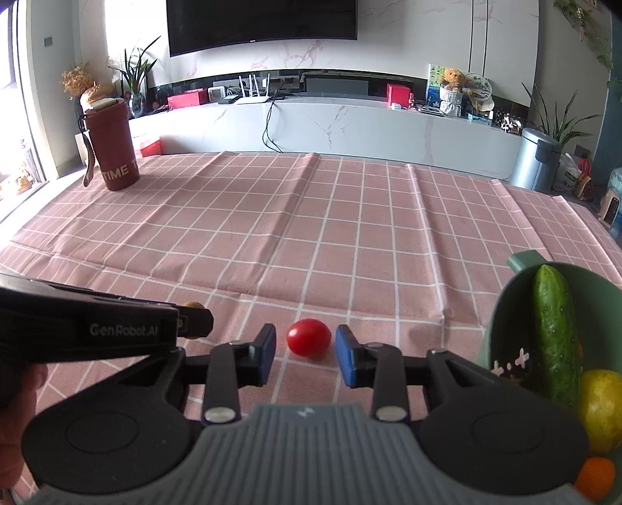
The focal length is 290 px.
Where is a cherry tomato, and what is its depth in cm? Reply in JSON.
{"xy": [307, 337], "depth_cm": 19.2}
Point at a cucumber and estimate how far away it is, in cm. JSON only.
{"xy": [551, 325], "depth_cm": 12.4}
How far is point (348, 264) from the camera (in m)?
0.276
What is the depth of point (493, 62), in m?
1.215
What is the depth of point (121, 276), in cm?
26.5
